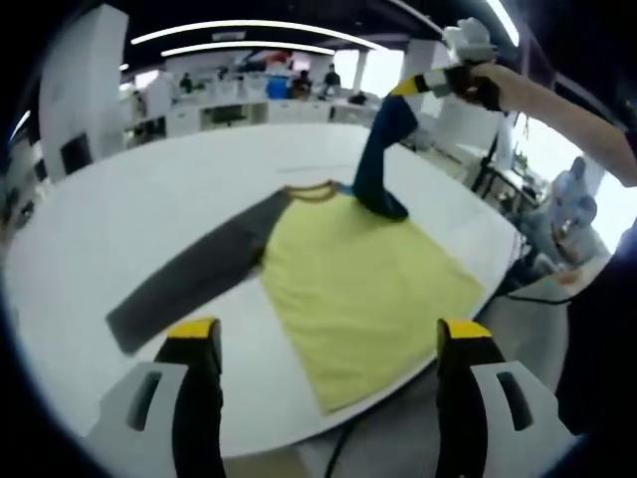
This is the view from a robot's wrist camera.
Operator: Distance from the brownish collar at pixel (314, 191) to point (167, 171)? A rough figure will do.
Robot: 0.48 meters.
Operator: Distance from the raglan shirt at pixel (363, 289) to point (318, 93)? A rough figure will do.
Robot: 2.93 meters.
Operator: Distance from point (314, 66) to point (225, 377)? A rough figure will do.
Robot: 6.59 meters.
Operator: Distance from point (245, 98) to point (488, 134)? A rough figure will do.
Robot: 4.64 meters.
Operator: which is deeper point (245, 98) or the raglan shirt at pixel (363, 289)
Robot: Point (245, 98).
Operator: depth of the brownish collar at pixel (314, 191)
A rough figure will do.
Robot: 0.51 meters.
Operator: Give the depth of point (318, 93) relative to the camera. A rough figure will do.
Robot: 2.45 meters.
